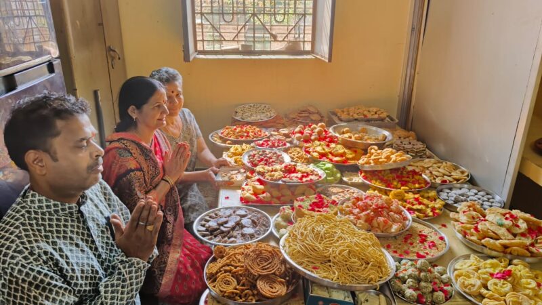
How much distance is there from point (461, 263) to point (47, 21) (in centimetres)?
309

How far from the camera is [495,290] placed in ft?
6.92

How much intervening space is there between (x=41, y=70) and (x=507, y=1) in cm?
356

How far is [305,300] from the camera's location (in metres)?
2.04

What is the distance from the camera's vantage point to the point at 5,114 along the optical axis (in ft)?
6.33

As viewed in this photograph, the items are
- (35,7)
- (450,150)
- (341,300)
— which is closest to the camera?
(341,300)

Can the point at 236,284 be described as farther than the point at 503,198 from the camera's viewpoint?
No

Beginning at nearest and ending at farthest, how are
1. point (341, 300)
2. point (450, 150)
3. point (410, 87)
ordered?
point (341, 300)
point (450, 150)
point (410, 87)

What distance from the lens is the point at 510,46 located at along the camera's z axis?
122 inches

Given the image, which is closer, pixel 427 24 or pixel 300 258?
pixel 300 258

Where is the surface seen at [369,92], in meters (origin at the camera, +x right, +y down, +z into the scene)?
(1.36, -0.82, 5.23)

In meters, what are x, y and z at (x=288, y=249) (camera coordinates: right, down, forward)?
(0.10, 0.54, 2.10)

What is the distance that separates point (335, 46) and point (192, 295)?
3642 mm

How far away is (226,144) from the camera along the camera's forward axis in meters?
4.15

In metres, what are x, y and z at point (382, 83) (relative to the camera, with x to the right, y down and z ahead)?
(1.52, -0.95, 5.19)

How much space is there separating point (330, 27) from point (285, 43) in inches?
41.2

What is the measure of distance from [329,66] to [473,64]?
6.17ft

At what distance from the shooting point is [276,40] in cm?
503

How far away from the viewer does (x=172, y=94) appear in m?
3.38

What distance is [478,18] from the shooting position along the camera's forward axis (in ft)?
11.6

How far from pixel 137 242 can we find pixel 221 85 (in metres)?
3.49

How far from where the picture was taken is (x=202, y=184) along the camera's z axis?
15.0 feet

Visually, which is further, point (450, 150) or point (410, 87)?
point (410, 87)
